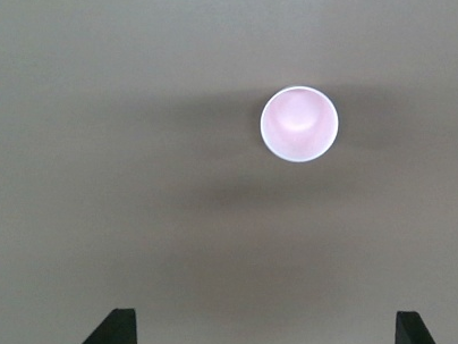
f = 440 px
You're looking through the wrist camera. How would you move to aim straight at the pink cup? Answer: Right by 1.3 cm, then up by 6.8 cm.
The pink cup — depth? Answer: Roughly 51.3 cm.
